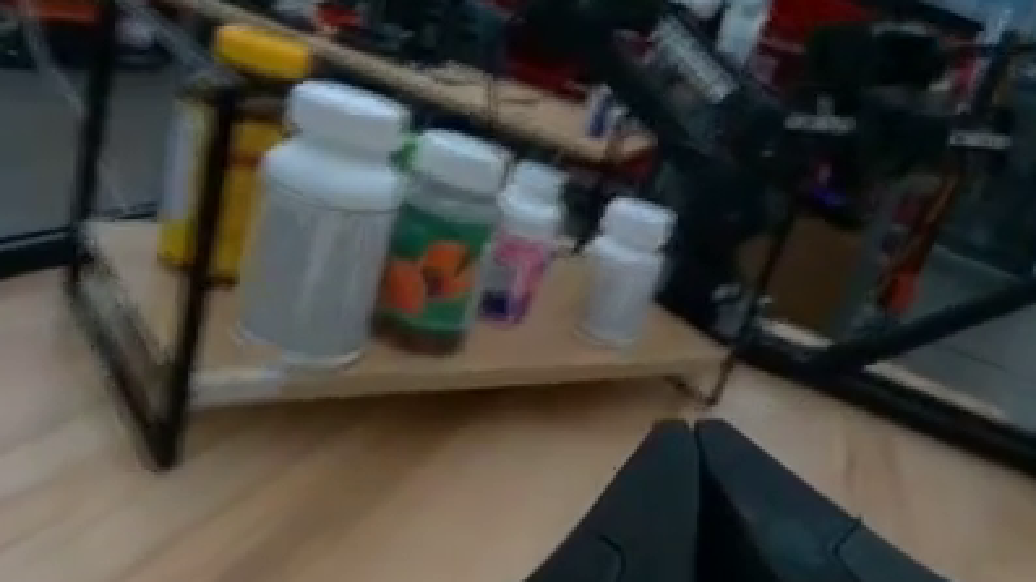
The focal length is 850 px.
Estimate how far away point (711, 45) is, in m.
0.756
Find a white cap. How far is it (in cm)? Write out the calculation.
Pixel: (345, 116)
Edge pixels: (291, 101), (402, 132)
Apparent span = sqrt((402 - 291)^2 + (132 - 101)^2) = 115 px
True span ≈ 4.9 cm
Depth = focal length * true span / apparent span = 850 * 4.9 / 115 = 36.2 cm
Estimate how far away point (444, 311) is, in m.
0.457
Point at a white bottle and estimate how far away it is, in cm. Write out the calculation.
Pixel: (335, 186)
Edge pixels: (259, 210), (389, 242)
Apparent span = sqrt((389 - 259)^2 + (242 - 210)^2) = 134 px
True span ≈ 5.9 cm
Depth = focal length * true span / apparent span = 850 * 5.9 / 134 = 37.4 cm
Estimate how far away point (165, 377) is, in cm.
36.4
